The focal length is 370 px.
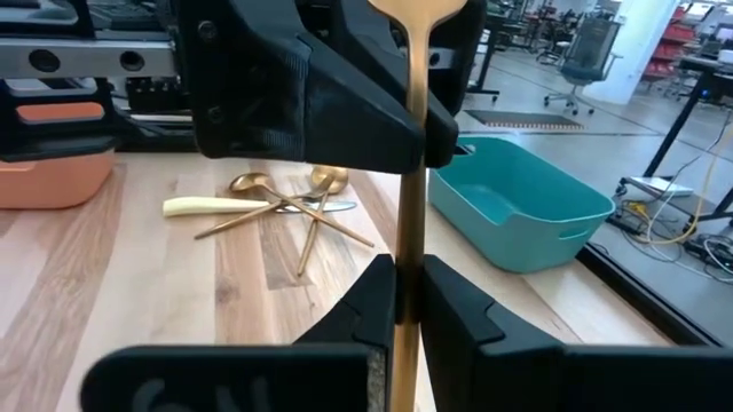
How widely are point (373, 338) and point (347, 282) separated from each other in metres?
0.30

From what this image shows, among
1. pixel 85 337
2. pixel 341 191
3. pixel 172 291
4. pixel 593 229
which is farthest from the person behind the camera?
pixel 341 191

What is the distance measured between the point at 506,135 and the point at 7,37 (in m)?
3.74

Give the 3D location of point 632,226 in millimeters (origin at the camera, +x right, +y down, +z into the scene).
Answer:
(1675, 124, 2351)

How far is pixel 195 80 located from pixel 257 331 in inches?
8.97

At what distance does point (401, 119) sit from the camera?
8.9 centimetres

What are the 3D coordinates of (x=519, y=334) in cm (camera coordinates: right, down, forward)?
(2.5, 2.1, 6.2)

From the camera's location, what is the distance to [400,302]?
9.5 centimetres

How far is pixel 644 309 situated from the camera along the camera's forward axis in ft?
1.22

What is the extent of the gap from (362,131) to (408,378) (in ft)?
0.21

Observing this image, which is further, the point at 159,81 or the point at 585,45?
the point at 585,45

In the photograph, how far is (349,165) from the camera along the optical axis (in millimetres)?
102

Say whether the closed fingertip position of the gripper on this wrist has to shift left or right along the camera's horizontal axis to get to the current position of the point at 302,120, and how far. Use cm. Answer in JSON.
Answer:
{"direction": "left", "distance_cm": 3.0}

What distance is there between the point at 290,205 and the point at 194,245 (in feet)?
0.40

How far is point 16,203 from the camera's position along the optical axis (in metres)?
0.36

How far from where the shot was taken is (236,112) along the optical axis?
0.12m

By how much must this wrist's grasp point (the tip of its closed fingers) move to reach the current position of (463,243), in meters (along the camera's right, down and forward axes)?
(0.098, 0.025, 0.329)

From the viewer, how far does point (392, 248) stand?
0.41 metres

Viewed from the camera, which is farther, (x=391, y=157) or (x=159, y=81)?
(x=159, y=81)

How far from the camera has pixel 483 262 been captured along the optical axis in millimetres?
411

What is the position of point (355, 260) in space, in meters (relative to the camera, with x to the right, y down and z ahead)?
(-0.016, 0.055, 0.382)

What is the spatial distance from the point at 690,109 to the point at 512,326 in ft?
11.33

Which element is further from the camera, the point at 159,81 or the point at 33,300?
the point at 33,300

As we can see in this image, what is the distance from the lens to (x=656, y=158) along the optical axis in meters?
2.79

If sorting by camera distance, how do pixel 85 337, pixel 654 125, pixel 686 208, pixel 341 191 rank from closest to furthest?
pixel 85 337
pixel 341 191
pixel 686 208
pixel 654 125

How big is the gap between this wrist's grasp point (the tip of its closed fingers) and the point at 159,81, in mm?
98

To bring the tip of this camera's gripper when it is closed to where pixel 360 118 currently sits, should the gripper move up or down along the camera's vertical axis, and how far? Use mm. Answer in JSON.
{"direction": "up", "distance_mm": 41}
